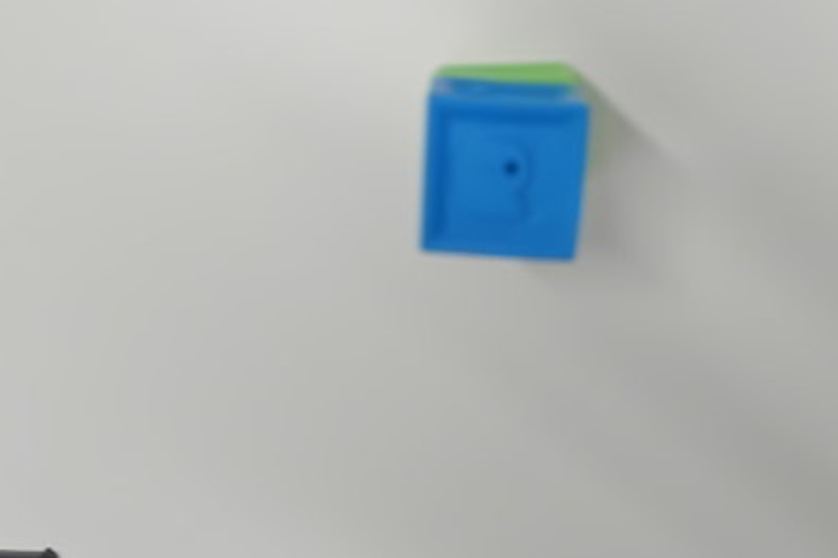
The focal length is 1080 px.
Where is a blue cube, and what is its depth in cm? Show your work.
Position in the image: (505, 172)
Opposite edges: (423, 155), (585, 164)
Size in the image = √((585 − 423)² + (164 − 155)²) = 162 px
Real size ≈ 5.3 cm
Distance from the camera = focal length × real size / size in the image = 1080 × 5.3 / 162 = 35.3 cm
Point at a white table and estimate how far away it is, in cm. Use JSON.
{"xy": [140, 212], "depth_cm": 46.7}
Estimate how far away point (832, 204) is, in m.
0.468
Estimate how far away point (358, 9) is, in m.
0.445
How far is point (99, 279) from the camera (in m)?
0.475
